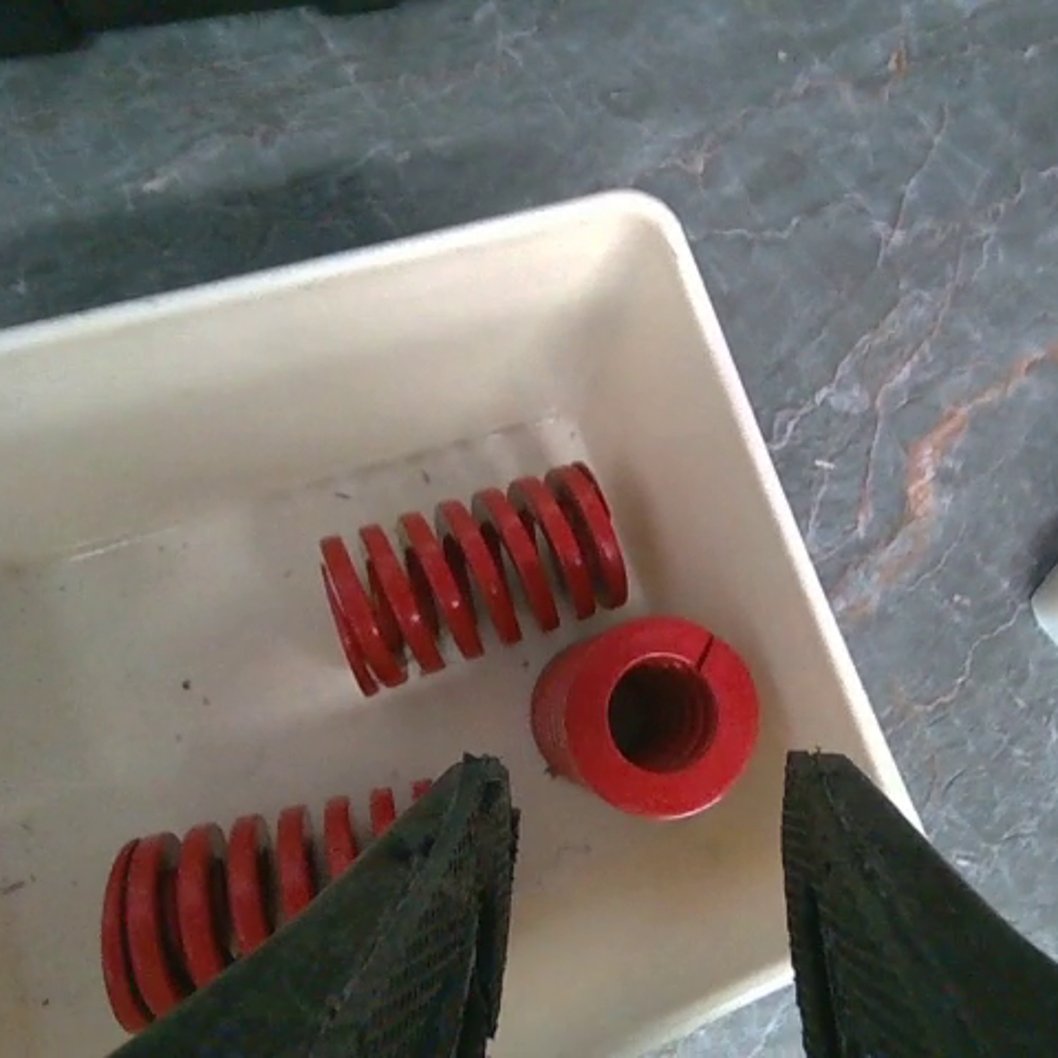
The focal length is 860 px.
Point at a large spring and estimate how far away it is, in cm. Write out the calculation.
Pixel: (428, 583)
Endpoints: (336, 620), (613, 532)
Span in the image = sqrt((613 - 336)^2 + (620 - 532)^2) = 291 px
Real span: about 5.1 cm
Distance from the camera = focal length * real span / span in the image = 860 * 5.1 / 291 = 15.1 cm
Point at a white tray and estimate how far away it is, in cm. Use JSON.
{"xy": [148, 461], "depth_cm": 14.3}
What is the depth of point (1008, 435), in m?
0.212
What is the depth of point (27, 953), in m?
0.149
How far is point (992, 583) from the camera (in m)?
0.202
